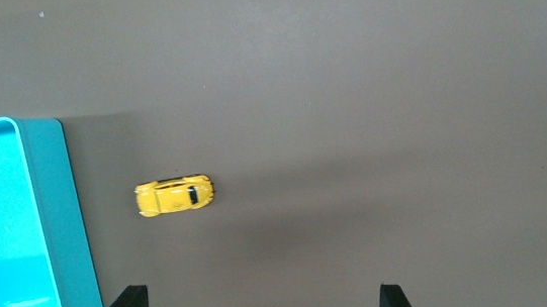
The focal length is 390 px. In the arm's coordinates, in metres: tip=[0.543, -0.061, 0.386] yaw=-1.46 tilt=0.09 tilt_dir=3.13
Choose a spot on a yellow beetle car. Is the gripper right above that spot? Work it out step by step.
Yellow beetle car: pixel (189, 192)
Where the gripper would land: (286, 139)
Offset right in the image ≈ -0.132 m
Offset up in the image ≈ -0.065 m
Image right, in the arm's axes = (cos(yaw), sin(yaw)) = (cos(-1.46), sin(-1.46)) = (0.111, -0.994)
Image up, in the arm's axes = (-sin(yaw), cos(yaw)) = (0.994, 0.111)
Move = offset right × image right + offset up × image up = -0.132 × (0.111, -0.994) + (-0.065) × (0.994, 0.111) = (-0.079, 0.124) m
Target = tip + move = (0.543, -0.061) + (-0.079, 0.124) = (0.464, 0.063) m
Length of the move = √((-0.079)² + 0.124²) = 0.147 m
Lined up (within 0.02 m)? 0.147 ≥ 0.02, so no
